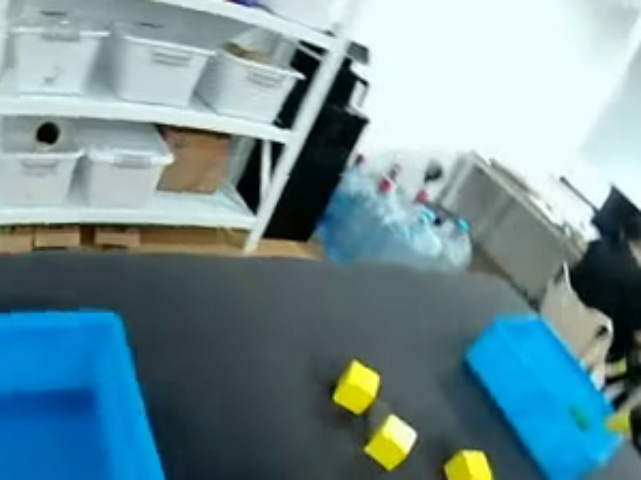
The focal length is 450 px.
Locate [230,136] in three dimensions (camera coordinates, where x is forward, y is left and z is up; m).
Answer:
(1.737, 0.336, 0.420)

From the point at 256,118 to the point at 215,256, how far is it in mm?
1206

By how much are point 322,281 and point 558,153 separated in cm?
370.4

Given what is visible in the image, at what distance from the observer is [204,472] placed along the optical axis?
0.901ft

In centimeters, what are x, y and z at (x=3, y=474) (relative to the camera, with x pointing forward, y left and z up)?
(20.1, 19.6, -13.7)

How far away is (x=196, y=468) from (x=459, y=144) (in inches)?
118.58

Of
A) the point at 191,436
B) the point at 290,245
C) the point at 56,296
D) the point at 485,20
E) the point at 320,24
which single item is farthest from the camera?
the point at 485,20

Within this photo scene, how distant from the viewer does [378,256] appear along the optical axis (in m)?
2.056

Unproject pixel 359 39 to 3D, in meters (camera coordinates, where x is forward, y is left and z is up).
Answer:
(2.237, -0.239, 1.074)

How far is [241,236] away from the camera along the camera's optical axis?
201.5cm

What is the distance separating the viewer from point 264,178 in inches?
73.89

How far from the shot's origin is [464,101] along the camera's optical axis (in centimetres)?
278.3

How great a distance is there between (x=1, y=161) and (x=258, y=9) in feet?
3.214

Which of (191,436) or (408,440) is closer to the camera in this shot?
(191,436)

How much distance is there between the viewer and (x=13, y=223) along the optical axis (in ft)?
4.503

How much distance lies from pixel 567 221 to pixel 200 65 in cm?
218.9

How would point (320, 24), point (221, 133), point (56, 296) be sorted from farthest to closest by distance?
point (221, 133) → point (320, 24) → point (56, 296)

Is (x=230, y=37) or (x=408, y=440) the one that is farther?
(x=230, y=37)

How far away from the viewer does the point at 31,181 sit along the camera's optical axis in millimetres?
1261

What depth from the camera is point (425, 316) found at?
61.5cm

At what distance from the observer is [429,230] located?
1989 mm

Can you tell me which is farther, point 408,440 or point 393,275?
point 393,275

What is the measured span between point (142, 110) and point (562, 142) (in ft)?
11.165
